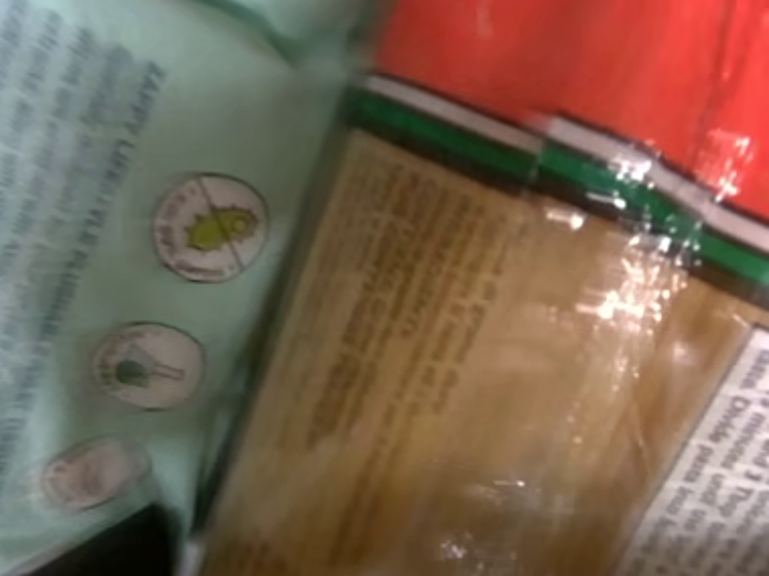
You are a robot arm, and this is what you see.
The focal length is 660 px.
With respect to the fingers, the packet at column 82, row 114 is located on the left.
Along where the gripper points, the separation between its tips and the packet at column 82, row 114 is 6 millimeters.
